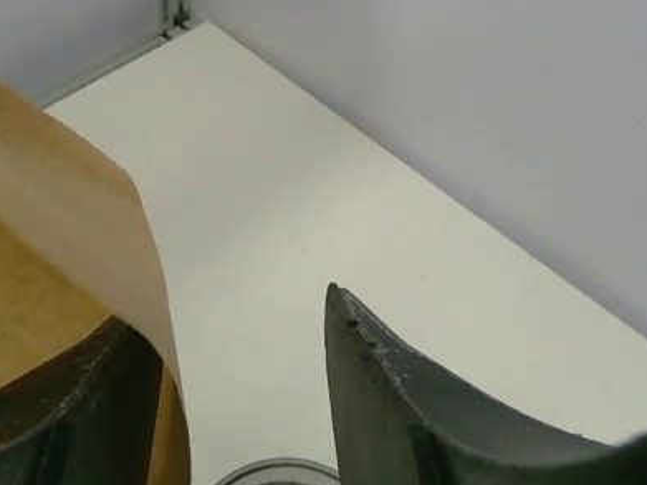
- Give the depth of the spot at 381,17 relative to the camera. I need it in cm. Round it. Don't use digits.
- Sixty-five centimetres
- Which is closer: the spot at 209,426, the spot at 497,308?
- The spot at 209,426
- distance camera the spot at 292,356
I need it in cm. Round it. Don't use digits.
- Fifty-eight centimetres
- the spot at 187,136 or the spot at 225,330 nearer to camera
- The spot at 225,330
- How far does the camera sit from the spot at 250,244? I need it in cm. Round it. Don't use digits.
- Sixty-four centimetres
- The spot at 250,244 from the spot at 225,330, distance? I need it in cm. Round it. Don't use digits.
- Ten centimetres
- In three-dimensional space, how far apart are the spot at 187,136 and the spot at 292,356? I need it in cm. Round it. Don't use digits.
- Twenty-eight centimetres
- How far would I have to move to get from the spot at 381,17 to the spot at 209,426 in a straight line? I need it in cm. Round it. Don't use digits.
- Forty-two centimetres
